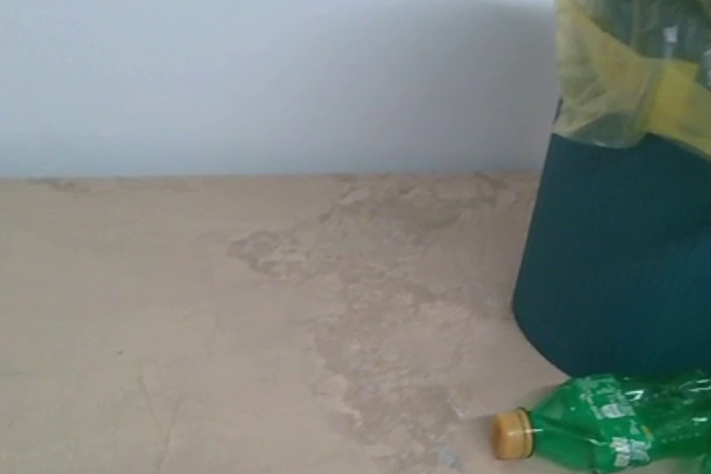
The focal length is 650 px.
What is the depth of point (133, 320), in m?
0.457
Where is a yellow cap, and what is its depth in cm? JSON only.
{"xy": [512, 431], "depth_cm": 39.9}
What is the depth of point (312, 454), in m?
0.391
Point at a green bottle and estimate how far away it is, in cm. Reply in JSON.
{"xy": [604, 423], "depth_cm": 40.5}
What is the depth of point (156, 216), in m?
0.572
